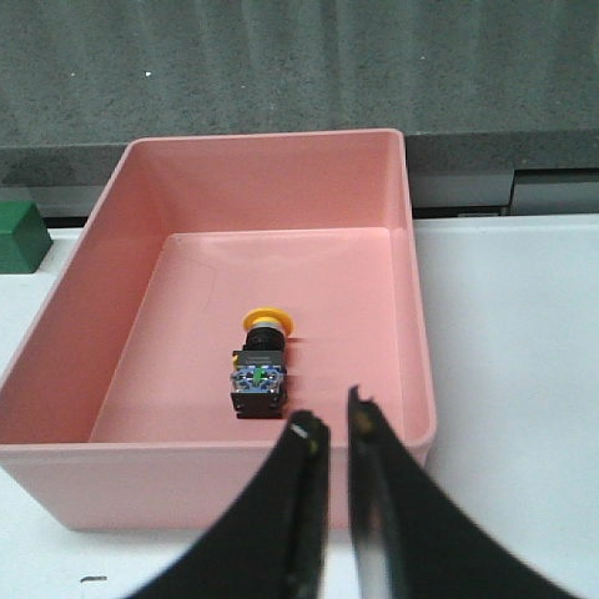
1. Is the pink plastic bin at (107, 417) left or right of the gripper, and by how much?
left 0.160 m
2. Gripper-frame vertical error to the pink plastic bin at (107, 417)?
down 0.174 m
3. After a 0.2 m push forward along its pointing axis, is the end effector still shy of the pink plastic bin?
yep
